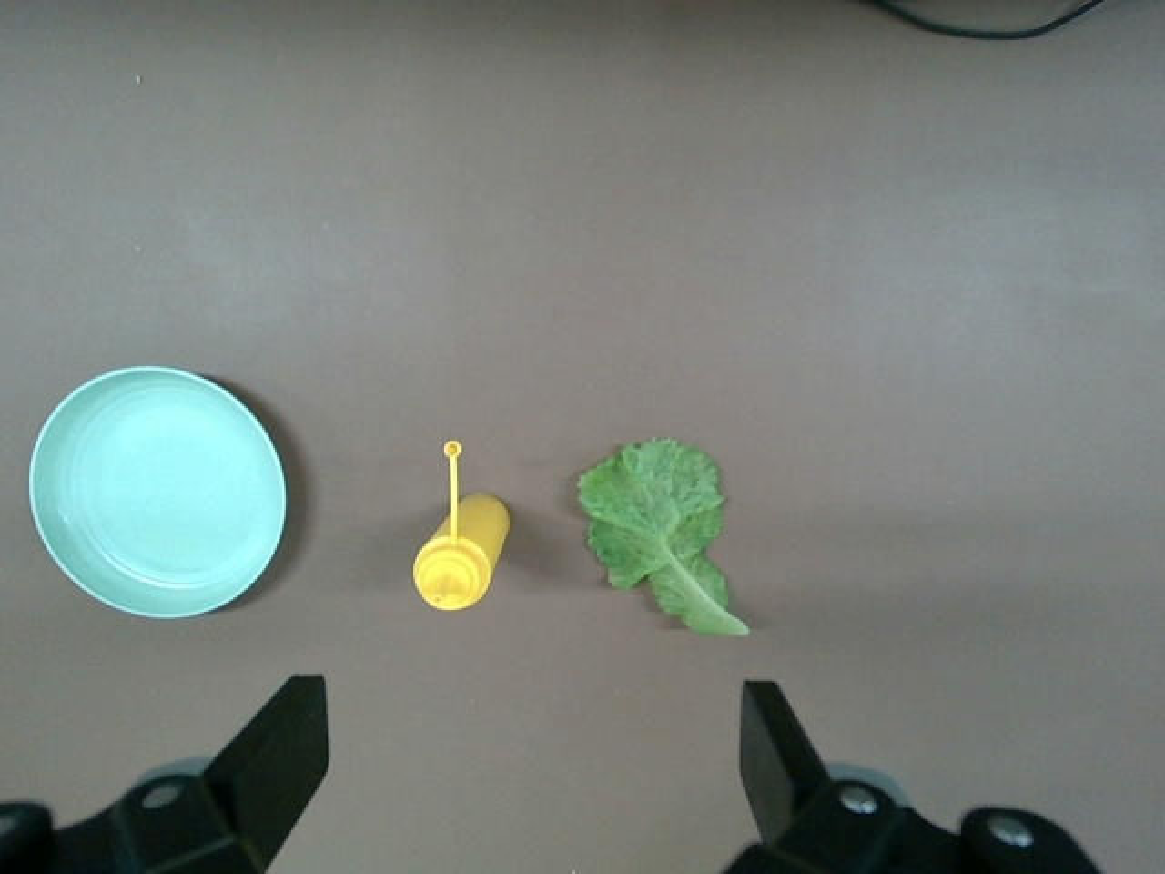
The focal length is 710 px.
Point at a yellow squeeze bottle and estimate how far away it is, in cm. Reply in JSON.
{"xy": [459, 556], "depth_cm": 42.1}
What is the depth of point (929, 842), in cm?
10.2
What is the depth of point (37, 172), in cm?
53.9
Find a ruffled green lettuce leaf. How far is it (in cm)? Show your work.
Pixel: (656, 525)
Opposite edges: (640, 443), (673, 617)
Span in pixels = √((673 - 640)² + (617 - 443)²) = 177 px
Physical span ≈ 14.1 cm
Depth = focal length · physical span / span in pixels = 710 · 14.1 / 177 = 56.6 cm
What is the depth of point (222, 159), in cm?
53.8
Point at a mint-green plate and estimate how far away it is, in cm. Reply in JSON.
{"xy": [157, 488], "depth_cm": 56.2}
